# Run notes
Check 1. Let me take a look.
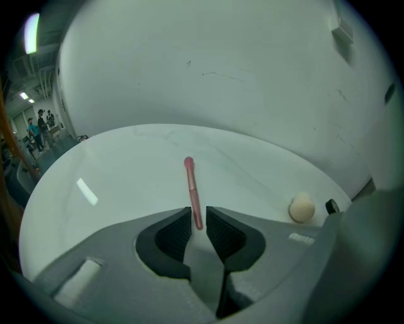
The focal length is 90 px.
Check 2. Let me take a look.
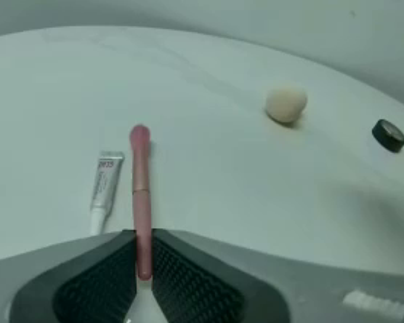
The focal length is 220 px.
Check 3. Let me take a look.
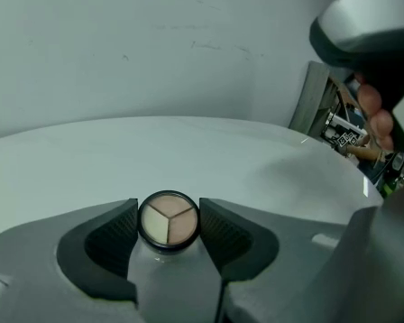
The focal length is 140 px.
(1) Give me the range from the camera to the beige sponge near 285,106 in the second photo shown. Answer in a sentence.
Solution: It's roughly 23.3 centimeters from the lens.
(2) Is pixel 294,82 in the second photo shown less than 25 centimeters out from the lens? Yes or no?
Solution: No.
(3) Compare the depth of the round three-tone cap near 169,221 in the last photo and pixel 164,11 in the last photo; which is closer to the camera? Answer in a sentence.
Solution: It's the round three-tone cap near 169,221 in the last photo.
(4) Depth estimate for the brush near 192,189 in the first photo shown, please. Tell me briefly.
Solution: Roughly 13.7 centimeters.
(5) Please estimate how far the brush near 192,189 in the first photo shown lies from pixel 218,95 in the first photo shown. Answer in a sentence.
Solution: That's roughly 31.0 centimeters.
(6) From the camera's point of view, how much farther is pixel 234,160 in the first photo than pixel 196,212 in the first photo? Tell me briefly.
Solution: Roughly 8.2 centimeters.
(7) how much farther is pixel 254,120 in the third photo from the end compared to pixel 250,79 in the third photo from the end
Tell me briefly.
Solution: Just about 7.2 centimeters.
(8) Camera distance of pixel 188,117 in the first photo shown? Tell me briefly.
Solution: 36.0 centimeters or so.
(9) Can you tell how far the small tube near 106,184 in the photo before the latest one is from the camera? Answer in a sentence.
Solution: It's 14.4 centimeters away.
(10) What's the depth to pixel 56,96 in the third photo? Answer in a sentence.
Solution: Its depth is about 14.8 centimeters.
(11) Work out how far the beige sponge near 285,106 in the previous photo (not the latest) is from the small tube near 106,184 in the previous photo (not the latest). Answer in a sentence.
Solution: I get 19.5 centimeters.
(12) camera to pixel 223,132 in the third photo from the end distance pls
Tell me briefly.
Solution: Roughly 31.3 centimeters from the viewpoint.
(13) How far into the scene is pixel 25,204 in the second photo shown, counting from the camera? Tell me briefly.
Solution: Roughly 12.2 centimeters.
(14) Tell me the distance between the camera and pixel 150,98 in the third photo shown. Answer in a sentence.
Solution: It's 27.2 centimeters away.
